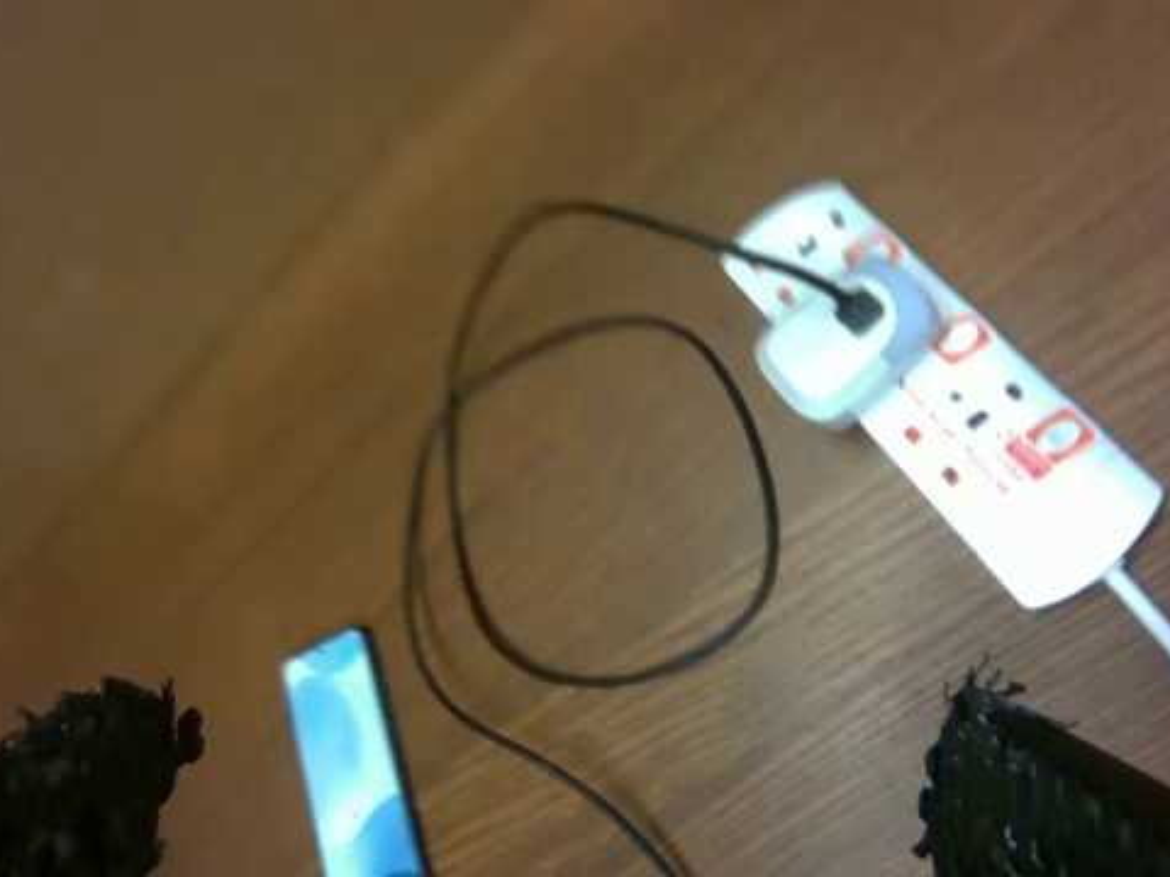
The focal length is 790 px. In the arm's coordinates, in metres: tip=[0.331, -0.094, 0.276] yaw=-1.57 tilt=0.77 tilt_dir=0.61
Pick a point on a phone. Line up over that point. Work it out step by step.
Phone: at (354, 771)
Where the gripper would land: (885, 624)
Offset right in the picture ≈ -0.300 m
Offset up in the picture ≈ -0.096 m
Picture right, in the arm's axes = (cos(yaw), sin(yaw)) = (cos(-1.57), sin(-1.57)) = (0.001, -1.000)
Picture up, in the arm's axes = (-sin(yaw), cos(yaw)) = (1.000, 0.001)
Move = offset right * picture right + offset up * picture up = -0.300 * (0.001, -1.000) + (-0.096) * (1.000, 0.001) = (-0.096, 0.300) m
New position = tip + move = (0.331, -0.094) + (-0.096, 0.300) = (0.235, 0.206) m
Length of the move = sqrt((-0.096)^2 + 0.300^2) = 0.315 m
Lined up to begin with (within 0.02 m)? 0.315 >= 0.02, so no
